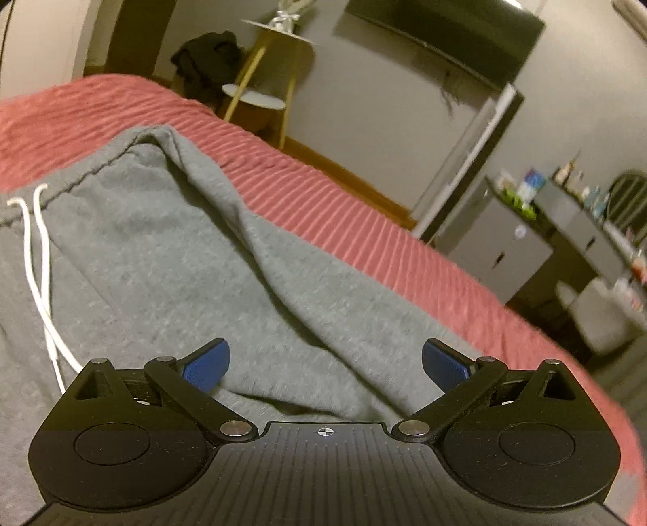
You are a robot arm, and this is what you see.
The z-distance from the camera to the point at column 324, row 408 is eighteen centimetres.
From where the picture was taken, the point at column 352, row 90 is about one hundred fifty-four centimetres away.
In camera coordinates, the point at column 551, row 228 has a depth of one hundred thirteen centimetres.
